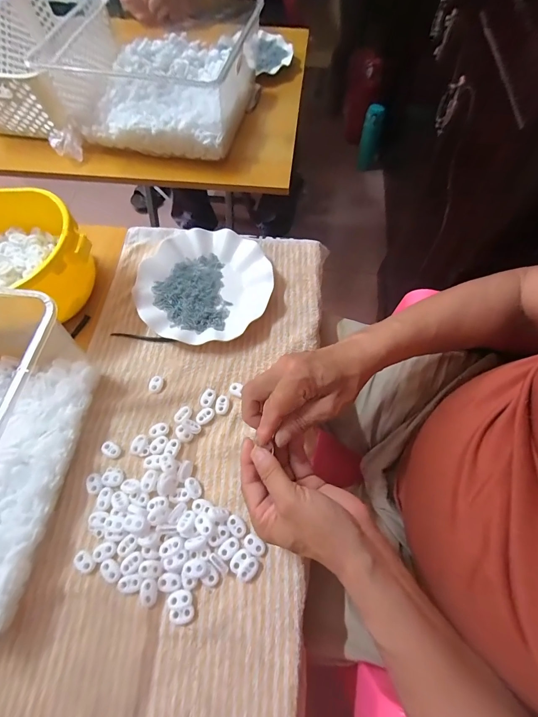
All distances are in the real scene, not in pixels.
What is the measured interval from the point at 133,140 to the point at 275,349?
454mm

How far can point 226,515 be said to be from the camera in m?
0.346

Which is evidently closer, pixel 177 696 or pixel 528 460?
pixel 528 460

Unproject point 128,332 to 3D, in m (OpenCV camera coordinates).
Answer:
(-0.184, -0.036, 0.442)

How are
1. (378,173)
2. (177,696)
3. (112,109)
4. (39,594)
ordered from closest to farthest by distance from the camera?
(177,696) < (39,594) < (112,109) < (378,173)

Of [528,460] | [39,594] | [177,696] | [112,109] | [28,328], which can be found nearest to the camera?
[528,460]

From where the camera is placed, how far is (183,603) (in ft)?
1.051

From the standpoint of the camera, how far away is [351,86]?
1399 millimetres

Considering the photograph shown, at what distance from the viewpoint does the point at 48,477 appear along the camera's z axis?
0.349 metres

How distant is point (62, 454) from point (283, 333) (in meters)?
0.281

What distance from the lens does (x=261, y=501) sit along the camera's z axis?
313 mm

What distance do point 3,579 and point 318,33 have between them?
179.2cm

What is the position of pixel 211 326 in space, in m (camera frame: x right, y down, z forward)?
(-0.072, -0.042, 0.426)

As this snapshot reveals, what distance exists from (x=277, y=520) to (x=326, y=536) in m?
0.043

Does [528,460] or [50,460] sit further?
[50,460]

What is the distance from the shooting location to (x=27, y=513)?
1.108 feet

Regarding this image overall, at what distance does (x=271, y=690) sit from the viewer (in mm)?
298

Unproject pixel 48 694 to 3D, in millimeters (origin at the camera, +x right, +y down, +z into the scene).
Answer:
(-191, 292, 310)

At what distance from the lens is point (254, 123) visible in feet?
2.221

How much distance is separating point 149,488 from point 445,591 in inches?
11.69

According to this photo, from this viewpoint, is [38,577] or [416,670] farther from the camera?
[38,577]

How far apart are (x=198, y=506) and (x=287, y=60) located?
93.0cm

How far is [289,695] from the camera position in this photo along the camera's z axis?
295mm
